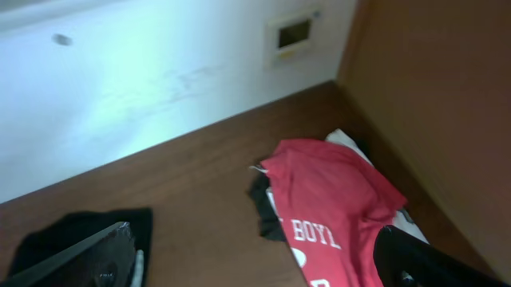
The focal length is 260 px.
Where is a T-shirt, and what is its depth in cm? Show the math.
Position in the image: (338, 200)
Edges: (279, 213), (395, 213)
Size in the image = 395 - 279 = 116 px
Actual size ≈ 24.6 cm
Distance = focal length * actual size / size in the image = 260 * 24.6 / 116 = 55.1 cm
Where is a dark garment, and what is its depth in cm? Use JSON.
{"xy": [81, 224], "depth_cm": 57.6}
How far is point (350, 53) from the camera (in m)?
0.700
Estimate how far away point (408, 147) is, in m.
0.624
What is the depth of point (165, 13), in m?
0.418
